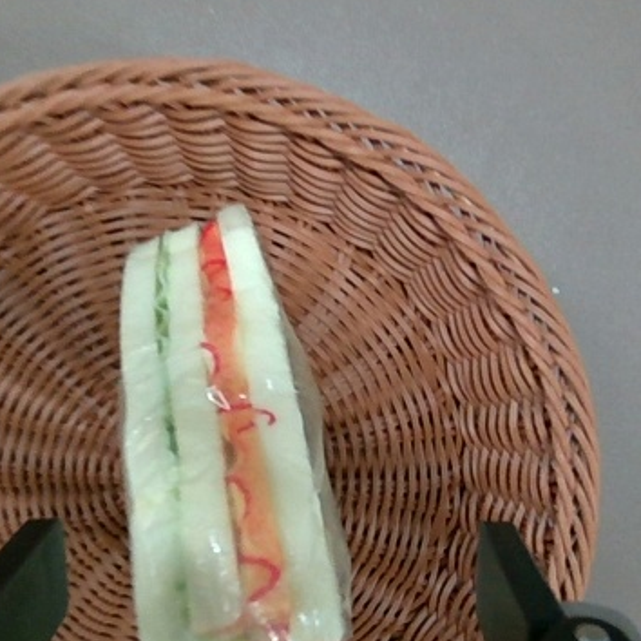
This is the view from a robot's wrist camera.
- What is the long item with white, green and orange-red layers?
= A wrapped sandwich
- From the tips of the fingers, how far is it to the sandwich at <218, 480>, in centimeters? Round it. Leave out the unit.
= 2
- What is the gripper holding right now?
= Nothing, it looks open and empty
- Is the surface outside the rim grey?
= Yes, it is grey
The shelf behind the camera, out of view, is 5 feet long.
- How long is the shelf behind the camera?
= 5 feet
